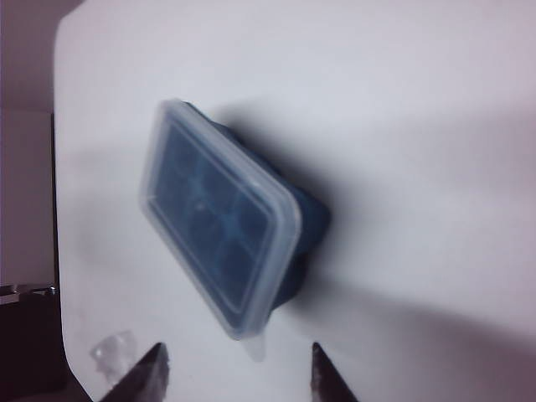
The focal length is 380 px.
> Would moving the gripper 2 inches in its pointing direction leave it still before the lid? Format: JSON
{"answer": true}
> need to line the fingers up with the lid, which way, left or right? Format: JSON
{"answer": "left"}
